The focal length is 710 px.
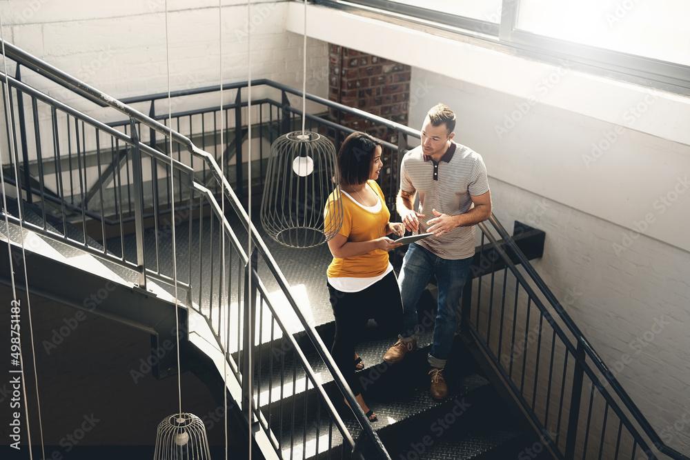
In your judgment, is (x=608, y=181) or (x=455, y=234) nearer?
(x=455, y=234)

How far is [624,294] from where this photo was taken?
182 inches

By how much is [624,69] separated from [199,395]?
4.58 meters

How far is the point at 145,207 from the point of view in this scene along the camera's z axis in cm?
571

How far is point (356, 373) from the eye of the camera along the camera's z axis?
3.99m

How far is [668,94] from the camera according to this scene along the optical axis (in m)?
3.54

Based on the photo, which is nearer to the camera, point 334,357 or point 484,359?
point 334,357

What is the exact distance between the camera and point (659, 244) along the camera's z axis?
4355 millimetres

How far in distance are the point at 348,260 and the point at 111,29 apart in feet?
9.44

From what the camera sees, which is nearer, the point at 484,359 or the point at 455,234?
the point at 455,234

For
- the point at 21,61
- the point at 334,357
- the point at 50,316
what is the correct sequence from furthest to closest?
the point at 50,316, the point at 21,61, the point at 334,357

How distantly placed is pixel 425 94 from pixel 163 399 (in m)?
3.60

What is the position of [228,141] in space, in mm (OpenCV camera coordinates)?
(-980, -750, 5969)

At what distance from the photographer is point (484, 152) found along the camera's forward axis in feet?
17.7

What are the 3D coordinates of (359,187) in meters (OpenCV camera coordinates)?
(0.07, -0.20, 3.34)

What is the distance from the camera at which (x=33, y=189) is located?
15.7 feet

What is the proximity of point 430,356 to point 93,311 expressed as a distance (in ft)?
6.20

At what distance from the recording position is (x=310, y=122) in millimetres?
6105

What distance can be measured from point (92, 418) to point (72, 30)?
10.9 ft

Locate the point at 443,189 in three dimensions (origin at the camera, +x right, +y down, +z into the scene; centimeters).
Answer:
(51, -21, 365)

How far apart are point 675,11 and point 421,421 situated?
2.54m

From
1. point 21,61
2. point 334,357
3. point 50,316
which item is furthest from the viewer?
point 50,316

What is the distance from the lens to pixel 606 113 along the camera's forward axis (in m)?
3.77
